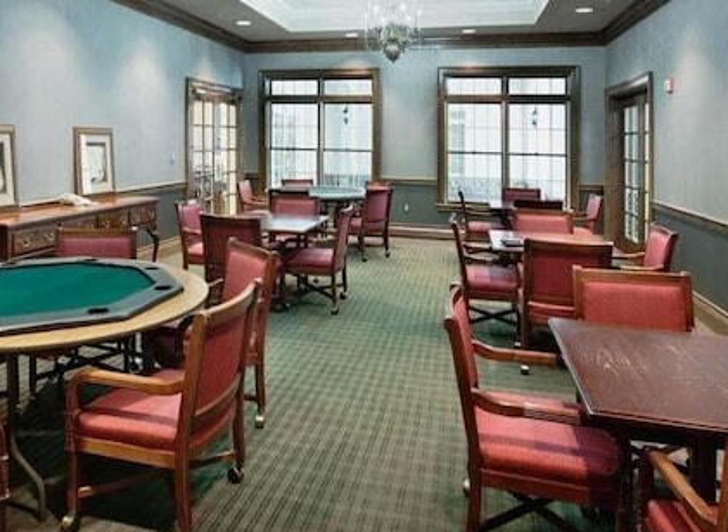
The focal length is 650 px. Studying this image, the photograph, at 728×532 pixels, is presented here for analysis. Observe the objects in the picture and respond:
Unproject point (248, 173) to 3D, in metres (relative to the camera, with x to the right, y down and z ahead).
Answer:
(-1.98, -1.58, 10.87)

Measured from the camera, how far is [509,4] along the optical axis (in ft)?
30.0

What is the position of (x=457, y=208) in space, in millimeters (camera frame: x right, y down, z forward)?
(1445, -927, 10427)

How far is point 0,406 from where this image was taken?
348 cm

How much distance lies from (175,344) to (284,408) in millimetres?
782

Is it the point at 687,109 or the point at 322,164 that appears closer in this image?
the point at 687,109

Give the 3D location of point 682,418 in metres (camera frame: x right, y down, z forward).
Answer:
(0.81, 0.39, 1.80)

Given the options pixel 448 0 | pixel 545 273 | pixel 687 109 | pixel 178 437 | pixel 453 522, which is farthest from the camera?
pixel 448 0

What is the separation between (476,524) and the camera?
229 cm

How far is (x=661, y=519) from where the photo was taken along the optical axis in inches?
73.0

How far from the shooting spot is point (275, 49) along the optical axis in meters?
10.5

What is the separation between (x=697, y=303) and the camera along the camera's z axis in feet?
19.7

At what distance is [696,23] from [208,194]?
20.8 feet

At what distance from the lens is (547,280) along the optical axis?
13.9 feet

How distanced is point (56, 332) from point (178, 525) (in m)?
0.81

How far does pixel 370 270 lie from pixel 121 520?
5.47 meters

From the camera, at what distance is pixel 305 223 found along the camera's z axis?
586cm

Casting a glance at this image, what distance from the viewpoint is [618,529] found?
217 cm

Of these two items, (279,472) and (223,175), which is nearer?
(279,472)

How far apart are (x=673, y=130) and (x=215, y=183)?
6.06m

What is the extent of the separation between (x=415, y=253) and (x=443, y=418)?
565cm

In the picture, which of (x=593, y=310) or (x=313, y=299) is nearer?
(x=593, y=310)

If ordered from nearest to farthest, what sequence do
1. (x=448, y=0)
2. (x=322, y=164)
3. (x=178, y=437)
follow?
1. (x=178, y=437)
2. (x=448, y=0)
3. (x=322, y=164)
